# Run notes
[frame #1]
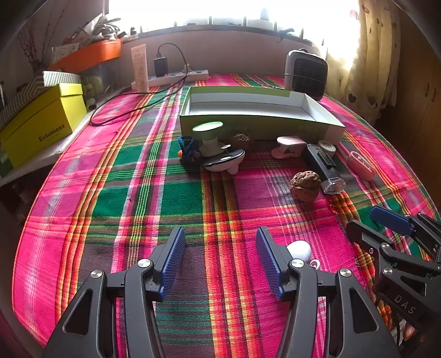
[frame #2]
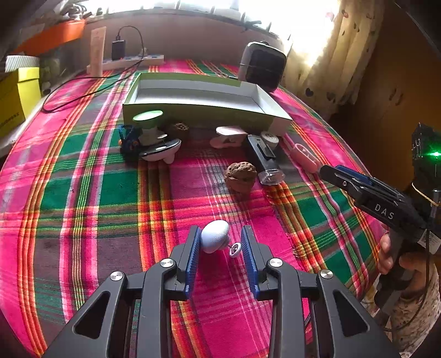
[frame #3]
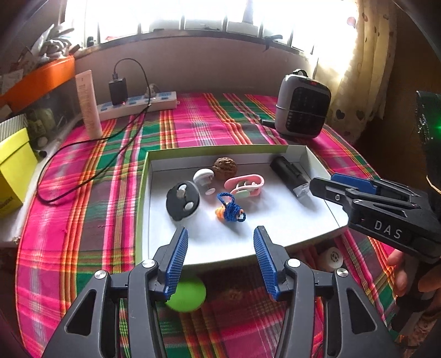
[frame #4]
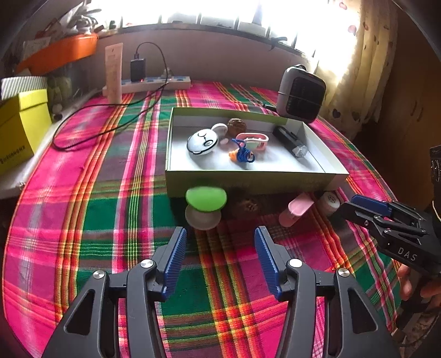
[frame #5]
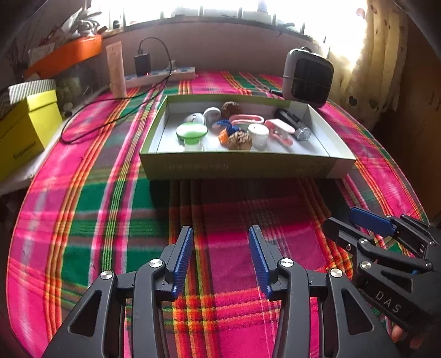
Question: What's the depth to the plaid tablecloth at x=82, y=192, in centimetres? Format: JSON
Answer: {"answer_cm": 14.8}

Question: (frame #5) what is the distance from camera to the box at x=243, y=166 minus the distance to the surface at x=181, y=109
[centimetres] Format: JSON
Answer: {"answer_cm": -8.9}

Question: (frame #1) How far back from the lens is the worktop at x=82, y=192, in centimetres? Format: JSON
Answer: {"answer_cm": 15.1}

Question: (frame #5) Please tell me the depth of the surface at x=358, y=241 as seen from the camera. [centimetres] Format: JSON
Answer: {"answer_cm": 8.6}

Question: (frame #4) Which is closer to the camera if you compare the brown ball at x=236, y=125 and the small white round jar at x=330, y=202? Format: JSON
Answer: {"answer": "small white round jar"}

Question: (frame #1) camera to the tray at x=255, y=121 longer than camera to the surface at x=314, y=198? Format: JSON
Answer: {"answer": true}

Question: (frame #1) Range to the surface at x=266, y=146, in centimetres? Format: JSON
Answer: {"answer_cm": 20.4}

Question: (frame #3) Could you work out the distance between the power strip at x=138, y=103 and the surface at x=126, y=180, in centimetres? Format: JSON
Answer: {"answer_cm": 24.9}

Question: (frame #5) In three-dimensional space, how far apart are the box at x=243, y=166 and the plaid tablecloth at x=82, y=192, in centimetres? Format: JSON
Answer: {"answer_cm": 18.2}

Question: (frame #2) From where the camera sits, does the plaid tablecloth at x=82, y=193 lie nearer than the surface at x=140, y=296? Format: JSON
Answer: {"answer": false}

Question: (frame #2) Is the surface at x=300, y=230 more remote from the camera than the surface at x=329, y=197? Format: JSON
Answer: {"answer": false}

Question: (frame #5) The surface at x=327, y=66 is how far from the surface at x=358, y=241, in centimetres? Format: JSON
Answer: {"answer_cm": 36.4}

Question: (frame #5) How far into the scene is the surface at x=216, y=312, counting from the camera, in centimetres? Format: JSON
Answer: {"answer_cm": 9.4}

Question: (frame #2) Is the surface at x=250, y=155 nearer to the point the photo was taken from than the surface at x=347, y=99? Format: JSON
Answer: {"answer": true}

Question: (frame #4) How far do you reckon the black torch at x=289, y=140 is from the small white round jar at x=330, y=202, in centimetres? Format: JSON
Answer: {"answer_cm": 12.5}

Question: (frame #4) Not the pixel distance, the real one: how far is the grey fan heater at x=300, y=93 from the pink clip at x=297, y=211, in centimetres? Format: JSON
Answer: {"answer_cm": 30.9}

